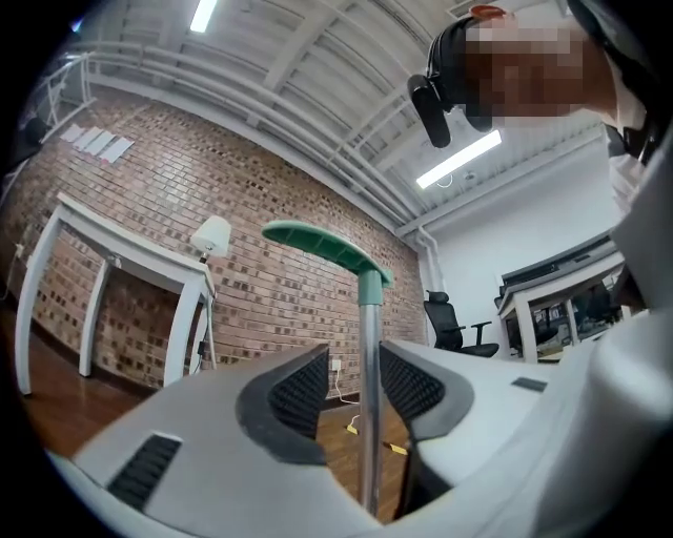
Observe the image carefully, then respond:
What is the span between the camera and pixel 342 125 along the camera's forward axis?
5.256ft

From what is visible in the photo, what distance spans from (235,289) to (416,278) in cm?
271.3

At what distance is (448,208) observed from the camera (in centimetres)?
205.3

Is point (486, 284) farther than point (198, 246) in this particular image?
Yes

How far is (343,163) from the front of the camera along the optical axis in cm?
170.2

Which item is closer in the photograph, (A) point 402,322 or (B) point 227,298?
(B) point 227,298

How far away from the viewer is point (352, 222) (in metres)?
1.977

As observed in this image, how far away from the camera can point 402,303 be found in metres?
2.134

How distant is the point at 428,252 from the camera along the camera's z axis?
2.650 metres

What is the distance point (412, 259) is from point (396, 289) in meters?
1.026

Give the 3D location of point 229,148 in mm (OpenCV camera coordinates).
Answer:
(-1103, -1120, 1108)

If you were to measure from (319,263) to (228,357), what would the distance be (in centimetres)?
101.1

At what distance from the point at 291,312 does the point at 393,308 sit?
134.6cm

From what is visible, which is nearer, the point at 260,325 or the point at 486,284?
the point at 260,325

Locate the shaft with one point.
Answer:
(368,420)

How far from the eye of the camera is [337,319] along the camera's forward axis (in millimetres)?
1355

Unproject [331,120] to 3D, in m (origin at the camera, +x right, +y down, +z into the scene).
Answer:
(-0.162, -1.819, 1.561)

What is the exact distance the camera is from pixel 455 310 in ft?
7.059
